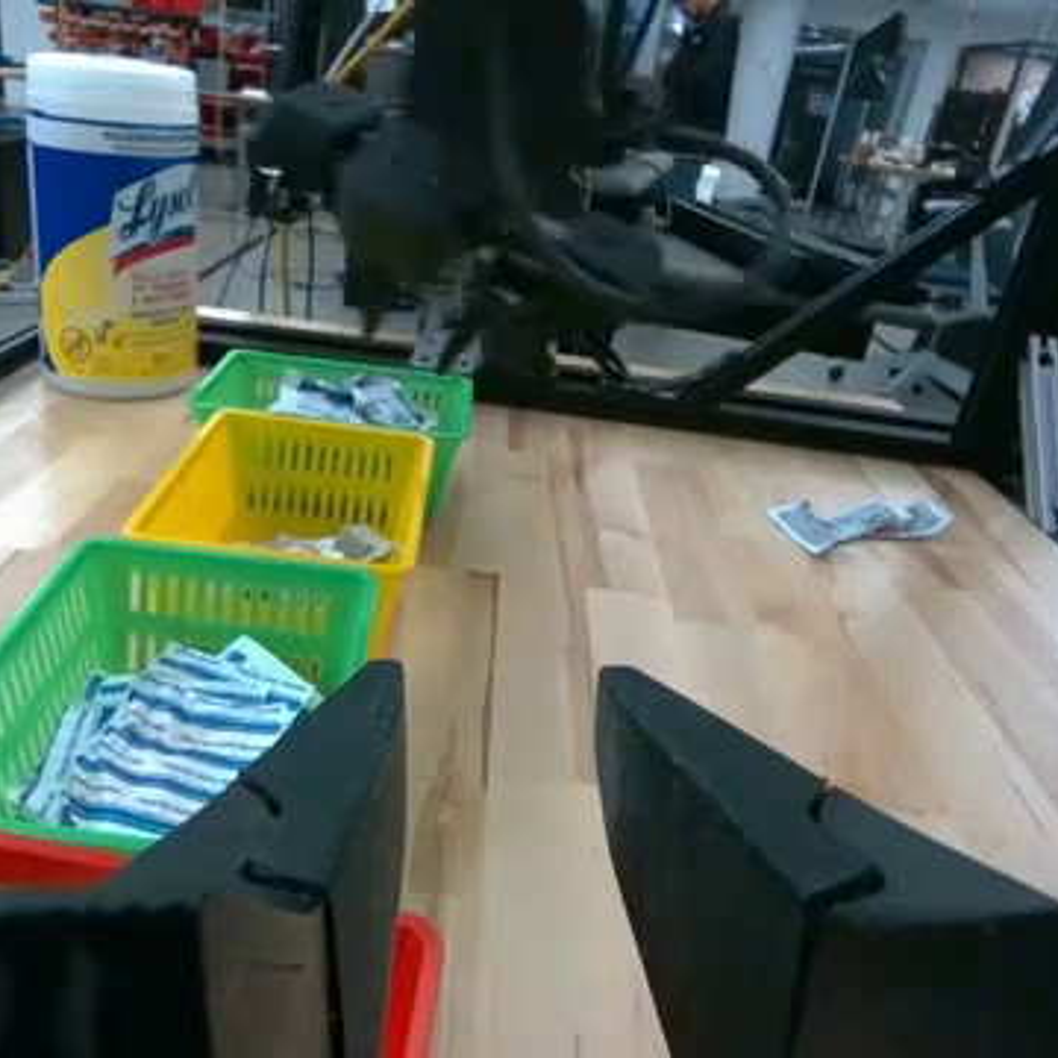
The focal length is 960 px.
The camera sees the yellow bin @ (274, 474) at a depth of twenty inches.
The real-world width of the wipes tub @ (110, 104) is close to four inches.
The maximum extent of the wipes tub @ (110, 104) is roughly eight inches.
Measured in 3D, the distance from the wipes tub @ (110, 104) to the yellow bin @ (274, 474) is ten inches.
